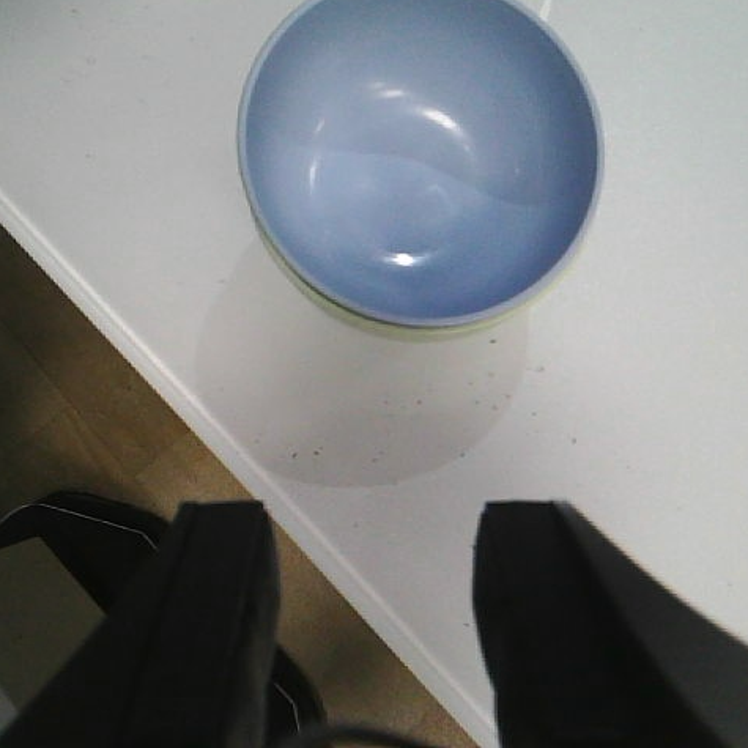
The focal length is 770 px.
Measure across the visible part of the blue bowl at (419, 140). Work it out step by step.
True size ≈ 13.4 cm
Edge pixels: (240, 159), (599, 159)
Size in the image = 599 - 240 = 359 px
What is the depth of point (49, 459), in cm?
118.3
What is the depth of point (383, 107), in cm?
33.1
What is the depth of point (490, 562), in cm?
10.1
